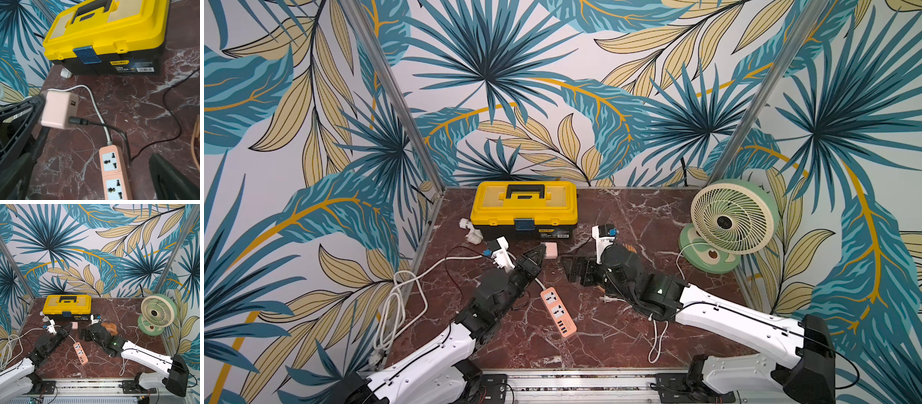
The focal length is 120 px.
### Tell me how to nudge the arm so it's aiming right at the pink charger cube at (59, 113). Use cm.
Left by 3.7 centimetres / up by 0.4 centimetres

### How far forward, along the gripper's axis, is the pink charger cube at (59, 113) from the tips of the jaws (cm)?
5.0 centimetres

